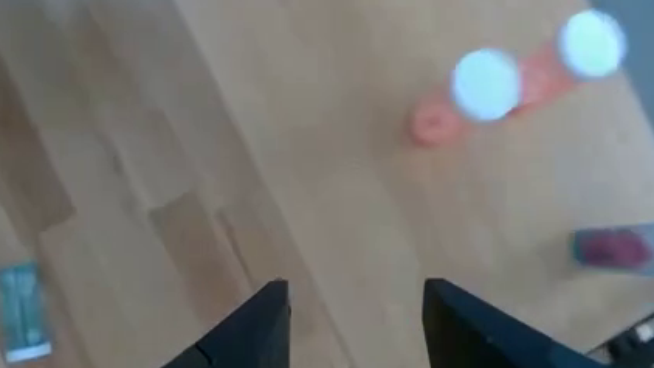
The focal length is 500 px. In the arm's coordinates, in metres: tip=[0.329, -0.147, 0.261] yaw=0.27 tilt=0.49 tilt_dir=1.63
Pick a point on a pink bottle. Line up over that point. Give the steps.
Pink bottle: at (498, 87)
Spot straight below the gripper: (310, 286)
Gap right in the picture ≈ 0.061 m
Gap up in the picture ≈ 0.071 m
Picture right, in the arm's axes = (cos(yaw), sin(yaw)) = (cos(0.27), sin(0.27)) = (0.964, 0.267)
Picture up, in the arm's axes = (-sin(yaw), cos(yaw)) = (-0.267, 0.964)
Move = gap right * picture right + gap up * picture up = 0.061 * (0.964, 0.267) + 0.071 * (-0.267, 0.964) = (0.040, 0.085) m
Target = tip + move = (0.329, -0.147) + (0.040, 0.085) = (0.369, -0.062) m
Distance to move = sqrt(0.040^2 + 0.085^2) = 0.094 m
Lined up before moving (within 0.02 m)? 0.094 >= 0.02, so no
